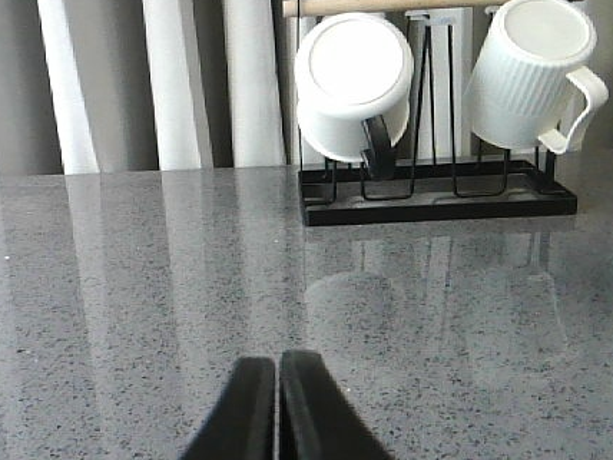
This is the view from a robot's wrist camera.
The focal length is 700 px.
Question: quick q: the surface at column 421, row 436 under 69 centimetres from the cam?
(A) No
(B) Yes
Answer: B

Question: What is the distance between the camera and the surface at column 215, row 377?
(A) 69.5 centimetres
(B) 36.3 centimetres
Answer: B

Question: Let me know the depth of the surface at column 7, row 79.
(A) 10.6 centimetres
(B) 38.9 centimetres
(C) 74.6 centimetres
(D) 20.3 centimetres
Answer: C

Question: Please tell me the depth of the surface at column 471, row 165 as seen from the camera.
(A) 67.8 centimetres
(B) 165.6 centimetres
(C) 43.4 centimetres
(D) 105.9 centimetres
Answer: A

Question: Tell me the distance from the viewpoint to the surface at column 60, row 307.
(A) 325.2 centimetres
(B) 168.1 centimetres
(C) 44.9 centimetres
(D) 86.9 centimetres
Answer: C

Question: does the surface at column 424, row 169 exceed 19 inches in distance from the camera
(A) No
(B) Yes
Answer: B

